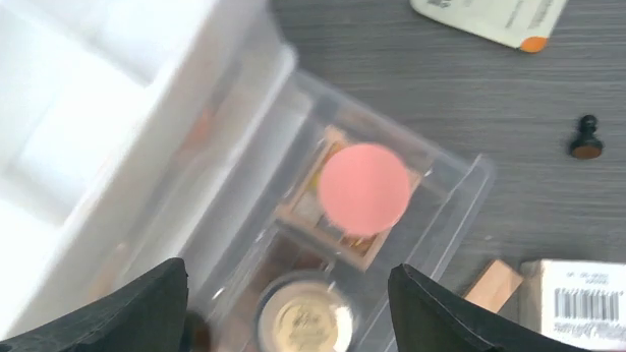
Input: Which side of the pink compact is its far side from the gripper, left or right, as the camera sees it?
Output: right
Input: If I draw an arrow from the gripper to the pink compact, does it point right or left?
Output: right
